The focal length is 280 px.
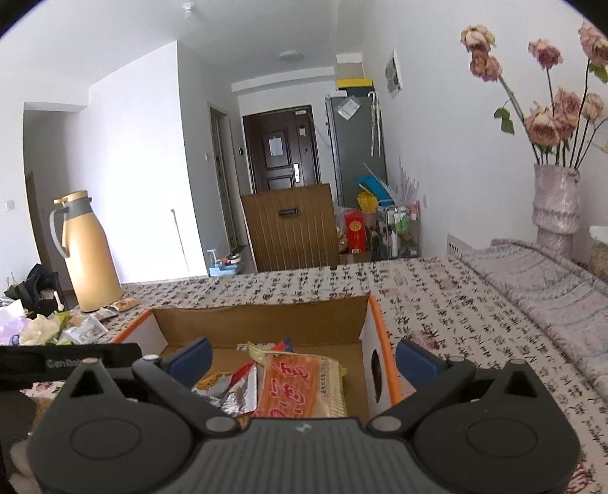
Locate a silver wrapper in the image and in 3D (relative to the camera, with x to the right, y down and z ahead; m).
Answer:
[237, 391], at (-0.067, 0.116, 0.259)

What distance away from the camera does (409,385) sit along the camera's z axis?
0.906ft

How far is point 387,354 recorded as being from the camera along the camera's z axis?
0.228m

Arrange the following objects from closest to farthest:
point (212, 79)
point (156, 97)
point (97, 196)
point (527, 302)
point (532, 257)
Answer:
point (527, 302)
point (532, 257)
point (156, 97)
point (97, 196)
point (212, 79)

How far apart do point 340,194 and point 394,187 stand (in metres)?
0.612

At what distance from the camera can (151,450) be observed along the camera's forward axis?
42 mm

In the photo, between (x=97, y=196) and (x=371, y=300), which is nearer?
(x=371, y=300)

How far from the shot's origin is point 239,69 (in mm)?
3179

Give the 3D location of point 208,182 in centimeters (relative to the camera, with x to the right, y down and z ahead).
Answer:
(-110.7, -104.6, 297.4)

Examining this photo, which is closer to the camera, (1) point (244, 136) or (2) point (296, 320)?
(2) point (296, 320)

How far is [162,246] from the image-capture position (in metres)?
2.749

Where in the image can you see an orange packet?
[300,387]

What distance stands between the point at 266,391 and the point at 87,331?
0.477 metres

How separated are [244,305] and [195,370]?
25.7 cm

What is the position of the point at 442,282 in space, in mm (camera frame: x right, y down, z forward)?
(264, 15, 501)

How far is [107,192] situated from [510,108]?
138.78 inches

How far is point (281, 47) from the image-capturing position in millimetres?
2668

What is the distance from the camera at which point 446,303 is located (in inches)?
16.77

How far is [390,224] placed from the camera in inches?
75.05
